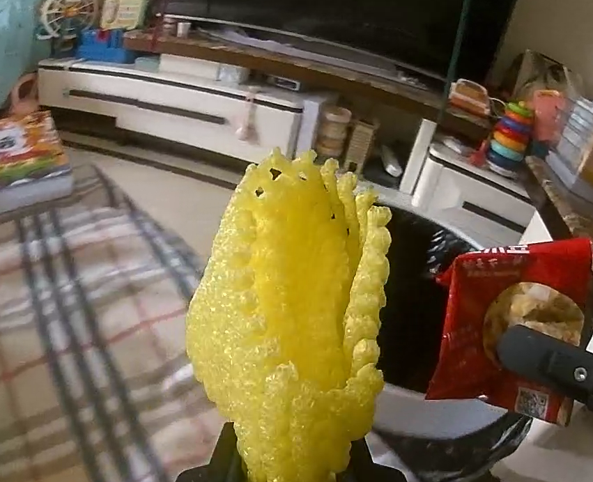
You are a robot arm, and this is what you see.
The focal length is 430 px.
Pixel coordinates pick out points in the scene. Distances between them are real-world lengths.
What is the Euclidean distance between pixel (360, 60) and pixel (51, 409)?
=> 145 centimeters
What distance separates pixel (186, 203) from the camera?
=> 132 centimeters
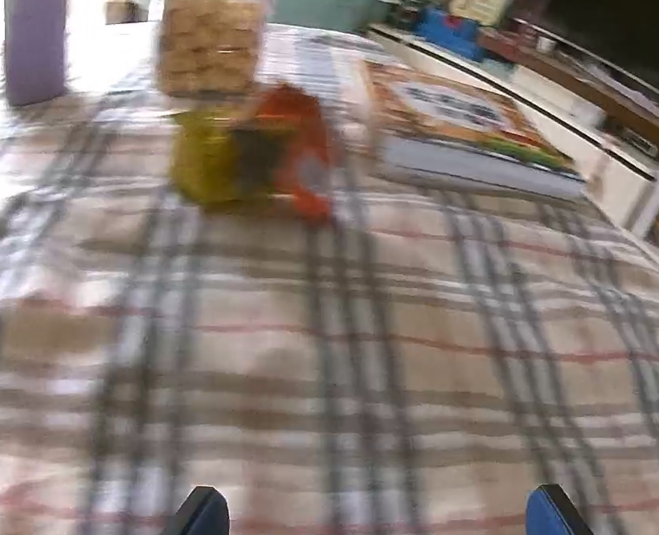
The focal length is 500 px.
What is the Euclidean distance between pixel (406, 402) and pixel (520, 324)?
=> 8 centimeters
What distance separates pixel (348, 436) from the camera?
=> 16 centimeters
